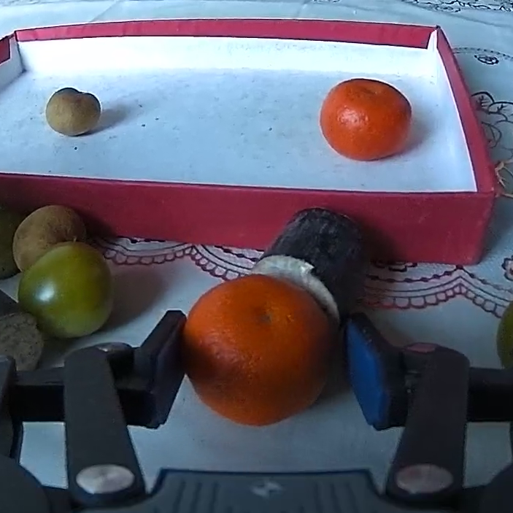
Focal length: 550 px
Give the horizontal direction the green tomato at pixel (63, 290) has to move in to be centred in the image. right
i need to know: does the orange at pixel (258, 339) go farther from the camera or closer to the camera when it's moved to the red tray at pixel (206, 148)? farther
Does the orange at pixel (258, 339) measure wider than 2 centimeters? Yes.
